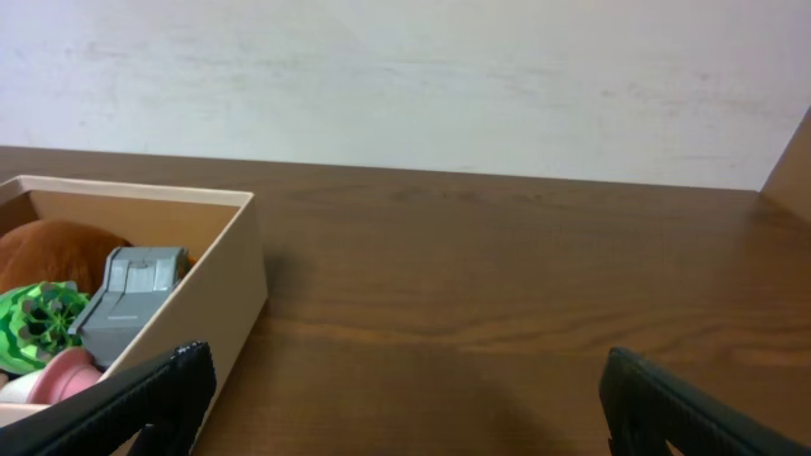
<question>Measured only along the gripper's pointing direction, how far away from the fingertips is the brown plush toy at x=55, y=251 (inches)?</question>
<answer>6.5 in</answer>
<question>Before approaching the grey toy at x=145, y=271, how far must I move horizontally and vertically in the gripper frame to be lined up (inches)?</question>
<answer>left: 6.7 in / down: 2.7 in</answer>
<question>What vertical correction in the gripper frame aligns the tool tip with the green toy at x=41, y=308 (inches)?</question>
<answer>down: 2.7 in</answer>
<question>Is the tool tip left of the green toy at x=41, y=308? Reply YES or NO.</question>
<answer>NO</answer>
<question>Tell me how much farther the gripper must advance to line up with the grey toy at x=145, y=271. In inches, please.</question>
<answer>6.2 in</answer>
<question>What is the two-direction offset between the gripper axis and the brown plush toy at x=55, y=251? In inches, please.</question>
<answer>left: 9.1 in / down: 2.2 in</answer>
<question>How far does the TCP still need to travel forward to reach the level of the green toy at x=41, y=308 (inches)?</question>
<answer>4.7 in</answer>
